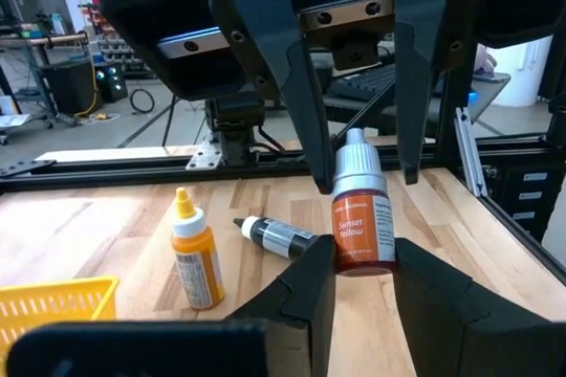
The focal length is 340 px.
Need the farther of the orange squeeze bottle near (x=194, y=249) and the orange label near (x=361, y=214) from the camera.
the orange squeeze bottle

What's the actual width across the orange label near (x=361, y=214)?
roughly 1.7cm

